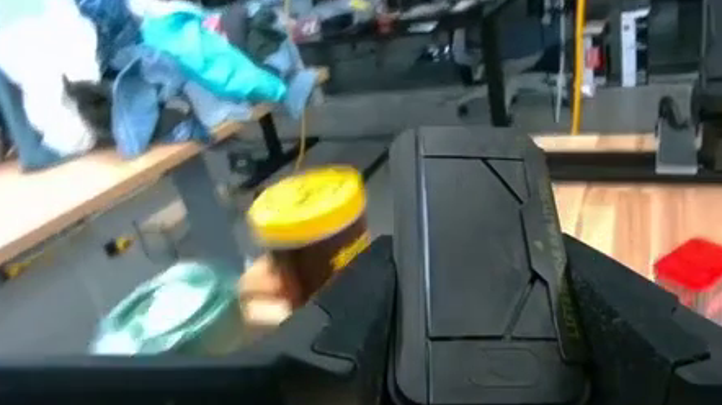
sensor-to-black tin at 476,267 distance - 9cm
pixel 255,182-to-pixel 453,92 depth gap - 49cm
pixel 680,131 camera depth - 74cm
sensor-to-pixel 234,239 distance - 163cm
